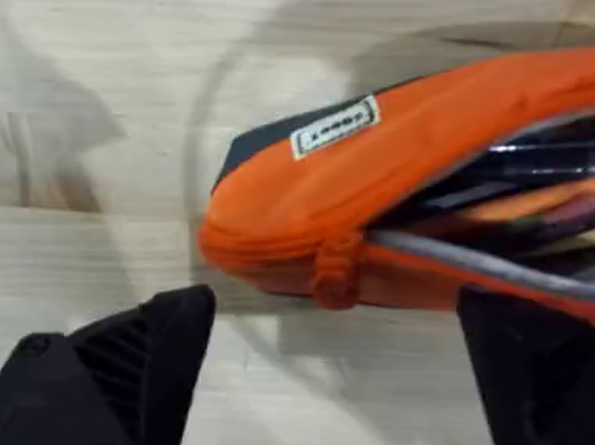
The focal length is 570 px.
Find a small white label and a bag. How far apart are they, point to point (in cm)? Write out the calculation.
Small white label: at (341, 125), depth: about 22.2 cm
Bag: at (327, 171), depth: about 19.8 cm
Difference in the image plane: about 2.2 cm
Depth difference = 22.2 - 19.8 = 2.4 cm
Total distance = sqrt(difference in the image plane^2 + depth difference^2) = sqrt(2.2^2 + 2.4^2) = 3.3 cm
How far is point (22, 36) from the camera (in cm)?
25.9
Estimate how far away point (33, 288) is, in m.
0.291
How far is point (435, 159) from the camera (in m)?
0.171
